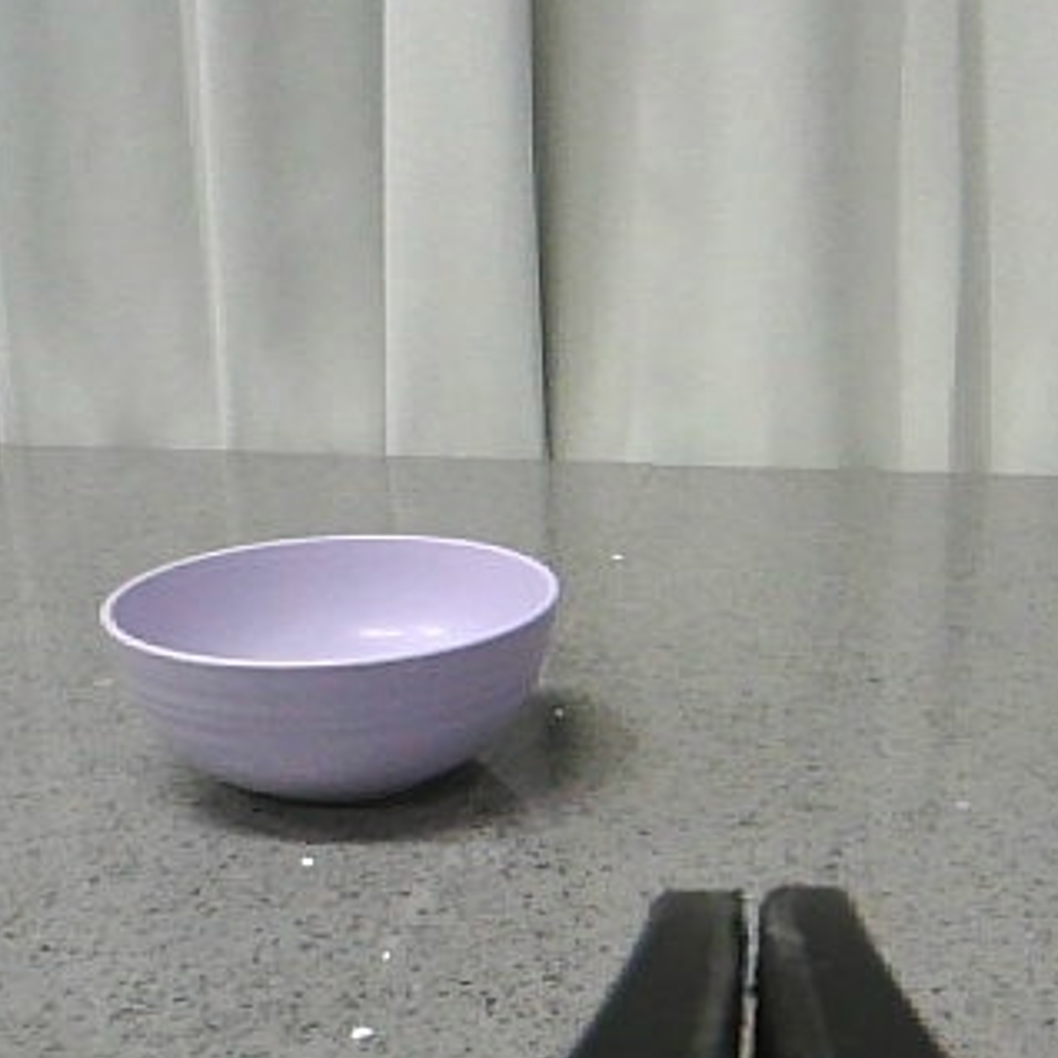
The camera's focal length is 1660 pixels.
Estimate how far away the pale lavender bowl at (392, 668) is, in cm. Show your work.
Real size ~ 11.6 cm
Edges: (121, 668), (540, 668)
Size in pixels = 540 - 121 = 419 px
Depth = focal length * real size / size in pixels = 1660 * 11.6 / 419 = 46.0 cm
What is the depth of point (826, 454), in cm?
96.6
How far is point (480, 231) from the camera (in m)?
0.926
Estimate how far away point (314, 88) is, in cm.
92.4
